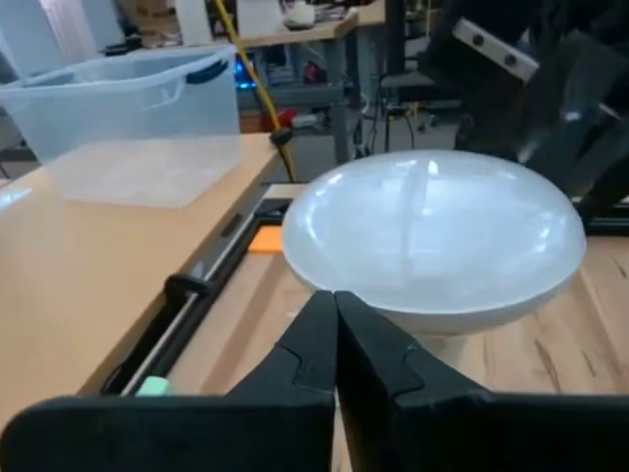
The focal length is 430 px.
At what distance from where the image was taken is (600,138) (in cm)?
18.0

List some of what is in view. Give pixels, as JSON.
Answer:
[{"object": "globe", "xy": [400, 315]}]

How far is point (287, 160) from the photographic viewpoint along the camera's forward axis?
1087 millimetres

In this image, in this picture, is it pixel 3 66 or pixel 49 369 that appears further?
pixel 3 66

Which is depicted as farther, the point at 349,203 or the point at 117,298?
the point at 117,298

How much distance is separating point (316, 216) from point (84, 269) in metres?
0.672

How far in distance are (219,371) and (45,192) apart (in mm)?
819

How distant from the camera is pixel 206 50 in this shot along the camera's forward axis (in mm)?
924

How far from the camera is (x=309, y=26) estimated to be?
2214mm

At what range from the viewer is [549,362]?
462mm

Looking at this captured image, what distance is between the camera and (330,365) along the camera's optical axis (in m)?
0.068

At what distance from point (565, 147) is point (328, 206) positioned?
10.2 cm

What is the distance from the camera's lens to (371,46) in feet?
8.511

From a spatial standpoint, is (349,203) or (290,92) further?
(290,92)

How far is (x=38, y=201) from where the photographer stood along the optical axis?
38.83 inches

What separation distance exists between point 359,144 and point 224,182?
1929 millimetres

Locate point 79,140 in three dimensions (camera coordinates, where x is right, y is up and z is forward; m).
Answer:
(-0.472, 0.191, 0.830)

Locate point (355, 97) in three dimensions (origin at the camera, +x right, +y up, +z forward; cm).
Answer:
(24.9, 84.6, 261.5)
